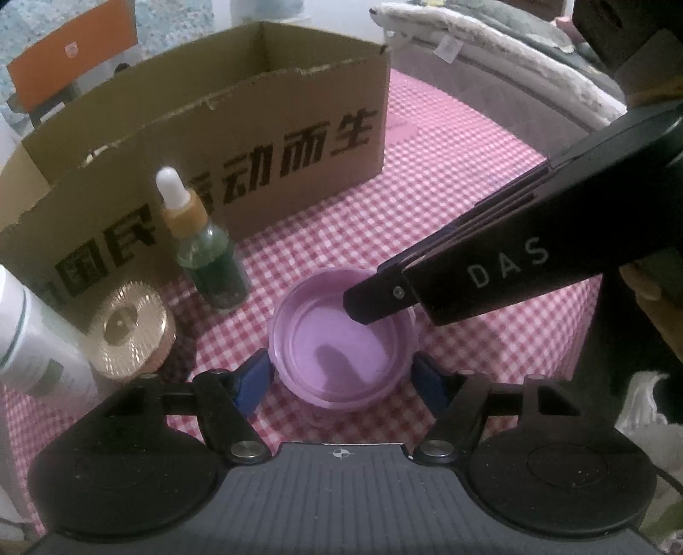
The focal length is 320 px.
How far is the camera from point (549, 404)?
7.4 cm

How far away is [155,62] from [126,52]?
0.82 m

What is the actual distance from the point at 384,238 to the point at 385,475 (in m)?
0.17

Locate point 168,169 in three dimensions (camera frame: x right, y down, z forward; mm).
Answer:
(-74, -48, 116)

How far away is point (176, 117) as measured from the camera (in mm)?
122

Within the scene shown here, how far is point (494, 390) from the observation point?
86 mm

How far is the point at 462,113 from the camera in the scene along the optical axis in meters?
0.32

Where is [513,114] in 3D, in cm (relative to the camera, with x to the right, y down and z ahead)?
(33.0, -32.5, 49.5)

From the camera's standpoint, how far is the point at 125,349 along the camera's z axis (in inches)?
5.15

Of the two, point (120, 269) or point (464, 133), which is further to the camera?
point (464, 133)

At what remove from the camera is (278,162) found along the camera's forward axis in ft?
0.61

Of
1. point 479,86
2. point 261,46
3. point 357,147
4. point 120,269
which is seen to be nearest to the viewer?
point 120,269

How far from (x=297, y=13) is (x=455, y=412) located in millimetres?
1829

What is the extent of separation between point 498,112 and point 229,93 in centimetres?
59.1

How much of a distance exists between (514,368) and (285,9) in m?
1.78

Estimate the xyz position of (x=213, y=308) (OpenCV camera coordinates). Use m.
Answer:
(-0.080, 0.016, 0.185)

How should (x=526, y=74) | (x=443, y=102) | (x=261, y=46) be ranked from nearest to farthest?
(x=261, y=46) → (x=443, y=102) → (x=526, y=74)

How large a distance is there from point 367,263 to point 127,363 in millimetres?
153

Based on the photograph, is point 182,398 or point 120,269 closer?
point 182,398

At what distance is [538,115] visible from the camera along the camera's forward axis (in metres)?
0.45

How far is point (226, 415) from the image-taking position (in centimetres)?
7.6

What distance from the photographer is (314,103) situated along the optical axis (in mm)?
164

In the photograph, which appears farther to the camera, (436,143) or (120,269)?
(436,143)
